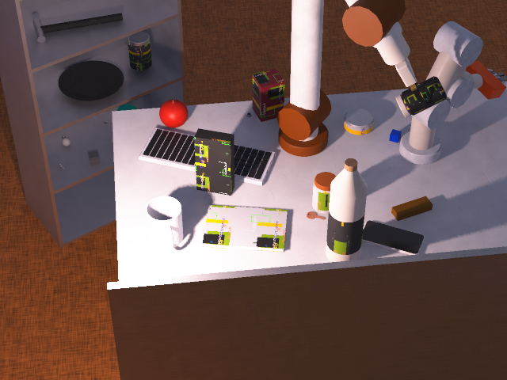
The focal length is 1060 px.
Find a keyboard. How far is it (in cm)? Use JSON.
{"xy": [183, 155], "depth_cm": 292.1}
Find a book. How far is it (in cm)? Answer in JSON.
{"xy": [245, 228], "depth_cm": 272.5}
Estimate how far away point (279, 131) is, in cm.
297.2
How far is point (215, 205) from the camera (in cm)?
278.6
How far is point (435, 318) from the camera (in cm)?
248.5
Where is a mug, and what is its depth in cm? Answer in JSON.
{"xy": [164, 222], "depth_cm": 262.0}
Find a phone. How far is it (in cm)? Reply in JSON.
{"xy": [392, 237], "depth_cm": 270.7}
